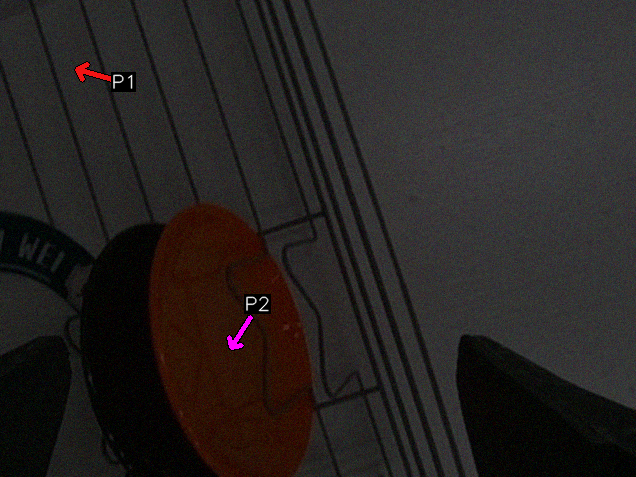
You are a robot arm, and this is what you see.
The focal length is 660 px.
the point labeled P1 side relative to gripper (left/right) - Left.
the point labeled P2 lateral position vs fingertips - 1.9 cm to the left.
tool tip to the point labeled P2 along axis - 9.7 cm.
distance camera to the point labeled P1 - 41.8 cm.
